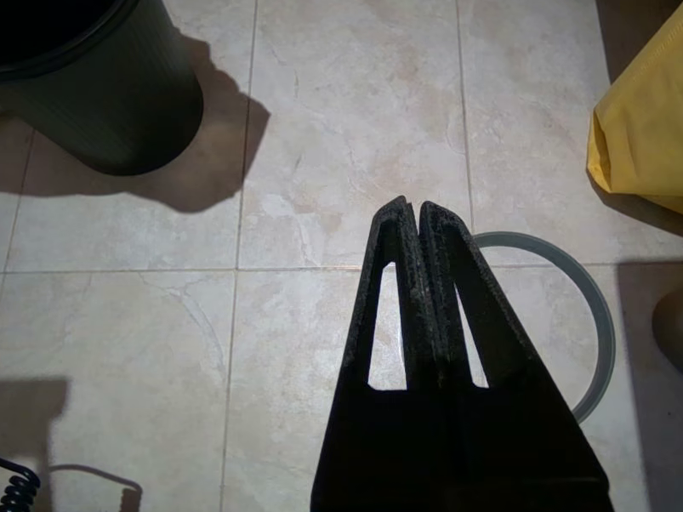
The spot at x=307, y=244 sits 70 centimetres from the camera.
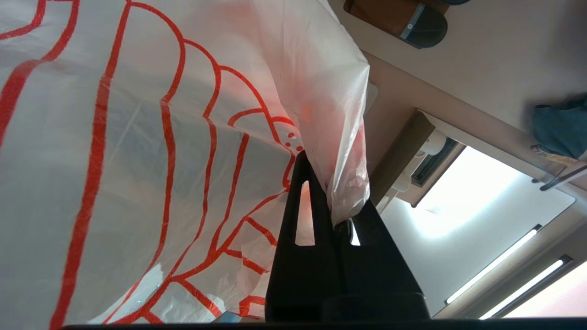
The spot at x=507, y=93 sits 87 centimetres from the camera.
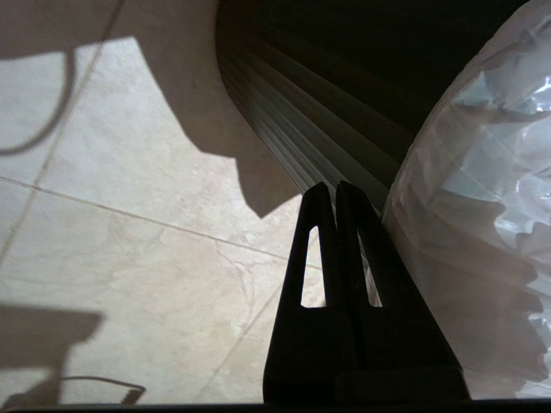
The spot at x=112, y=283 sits 41 centimetres from the camera.
